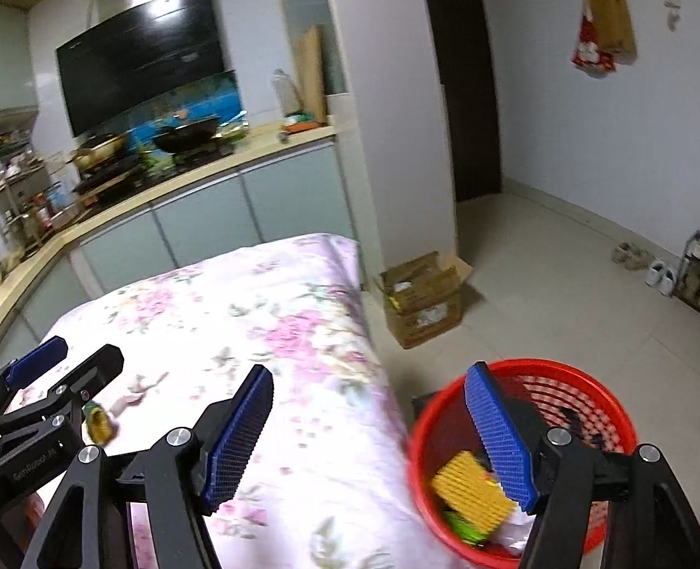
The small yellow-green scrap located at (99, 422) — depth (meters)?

The depth is 0.28 m.

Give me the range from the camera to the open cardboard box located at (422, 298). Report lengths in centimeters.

Estimated at 116 cm.

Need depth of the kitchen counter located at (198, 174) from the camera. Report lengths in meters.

About 1.11 m from the camera.

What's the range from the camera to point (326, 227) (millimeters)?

That's 1380 mm.

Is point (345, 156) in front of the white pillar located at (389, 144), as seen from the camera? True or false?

False

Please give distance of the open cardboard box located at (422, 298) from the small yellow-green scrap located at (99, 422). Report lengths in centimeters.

About 103 cm.

